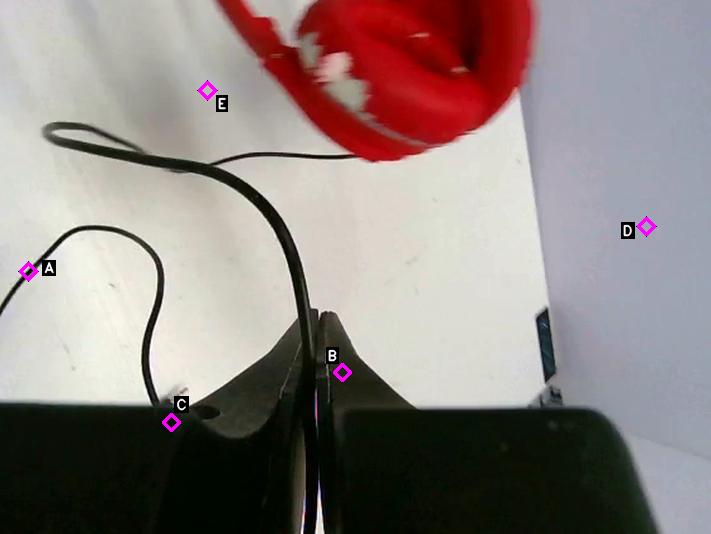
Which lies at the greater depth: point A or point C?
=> Point A
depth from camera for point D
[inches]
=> Roughly 22 inches
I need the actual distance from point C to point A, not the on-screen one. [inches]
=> Roughly 13 inches
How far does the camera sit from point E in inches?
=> Roughly 14 inches
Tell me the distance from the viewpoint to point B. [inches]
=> Roughly 4 inches
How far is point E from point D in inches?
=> Roughly 19 inches
